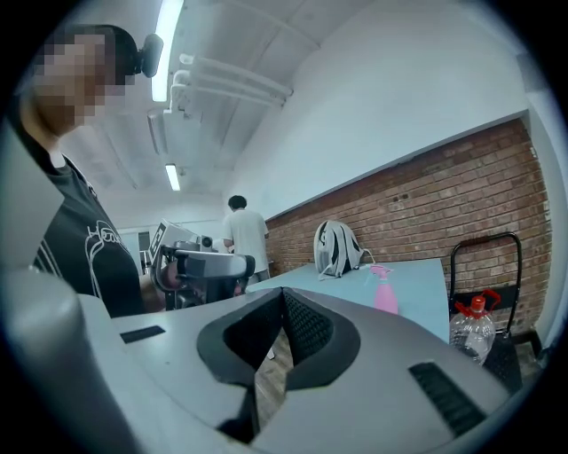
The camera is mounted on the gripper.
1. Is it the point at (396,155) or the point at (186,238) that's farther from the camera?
The point at (396,155).
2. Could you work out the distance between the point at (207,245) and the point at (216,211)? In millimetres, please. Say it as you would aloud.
Four thousand seven hundred twenty-eight millimetres.
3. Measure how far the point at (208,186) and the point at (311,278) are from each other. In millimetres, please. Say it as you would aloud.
Four thousand three hundred nine millimetres.
